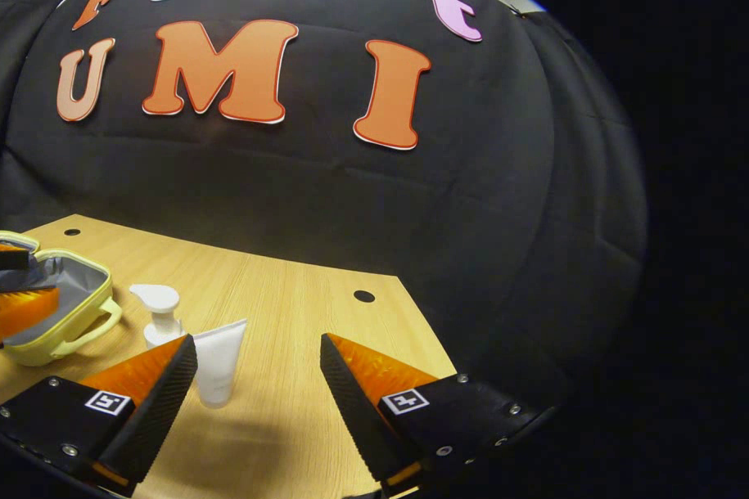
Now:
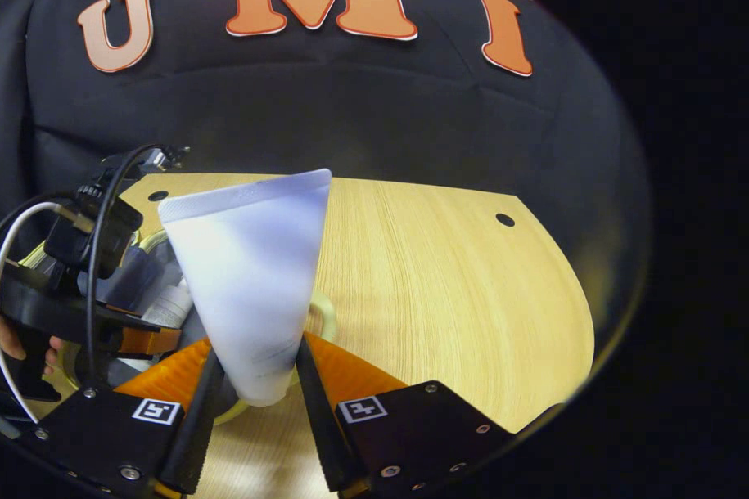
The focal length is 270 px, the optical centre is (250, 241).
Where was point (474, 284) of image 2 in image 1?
[285, 349]
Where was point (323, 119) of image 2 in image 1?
[200, 192]
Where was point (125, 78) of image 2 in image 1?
[73, 128]
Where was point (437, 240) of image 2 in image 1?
[265, 307]
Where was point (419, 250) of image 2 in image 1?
[239, 312]
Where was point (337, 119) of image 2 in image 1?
[211, 194]
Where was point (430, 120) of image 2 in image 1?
[295, 200]
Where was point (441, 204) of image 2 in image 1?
[296, 278]
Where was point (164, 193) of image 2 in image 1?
[77, 231]
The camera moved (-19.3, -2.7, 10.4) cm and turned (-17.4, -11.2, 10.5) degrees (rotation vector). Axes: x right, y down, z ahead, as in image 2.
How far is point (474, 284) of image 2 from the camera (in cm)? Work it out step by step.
Same point in image 1: (285, 349)
Lens distortion: too large to triangulate
Estimated depth ~ 31.3 cm
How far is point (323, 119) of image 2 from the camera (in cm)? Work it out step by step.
Same point in image 1: (200, 192)
Lens distortion: too large to triangulate
Estimated depth ~ 49.6 cm
